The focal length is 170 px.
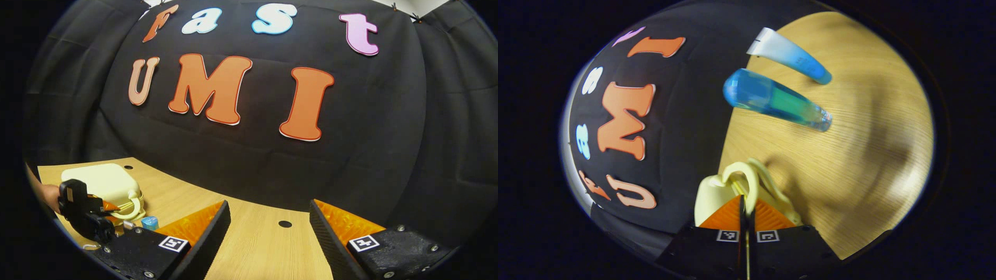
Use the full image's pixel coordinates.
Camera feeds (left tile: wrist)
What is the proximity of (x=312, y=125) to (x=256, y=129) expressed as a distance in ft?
0.679

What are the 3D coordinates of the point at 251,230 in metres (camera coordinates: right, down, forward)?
(-0.002, 0.358, 0.512)

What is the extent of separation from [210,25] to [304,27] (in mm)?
454

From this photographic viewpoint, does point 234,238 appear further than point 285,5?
No

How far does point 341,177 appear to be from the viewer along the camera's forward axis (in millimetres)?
588

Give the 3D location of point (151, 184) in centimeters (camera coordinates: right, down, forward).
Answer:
(-46.5, 24.2, 68.0)

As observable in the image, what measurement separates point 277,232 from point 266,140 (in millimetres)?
390

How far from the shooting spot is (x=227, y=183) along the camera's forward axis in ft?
2.406

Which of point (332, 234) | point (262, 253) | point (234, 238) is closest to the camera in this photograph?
point (332, 234)

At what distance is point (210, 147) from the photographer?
70.8 cm

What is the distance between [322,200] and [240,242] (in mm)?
393

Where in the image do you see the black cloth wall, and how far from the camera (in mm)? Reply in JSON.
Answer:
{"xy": [403, 144], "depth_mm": 484}

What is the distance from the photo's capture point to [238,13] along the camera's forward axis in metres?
0.592

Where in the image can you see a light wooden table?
(266, 270)

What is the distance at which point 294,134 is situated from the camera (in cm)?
60.5

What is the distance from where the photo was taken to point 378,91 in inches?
19.33

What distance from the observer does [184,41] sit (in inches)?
26.68

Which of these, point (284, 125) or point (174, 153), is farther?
point (174, 153)

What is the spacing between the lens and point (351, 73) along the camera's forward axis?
0.511 metres
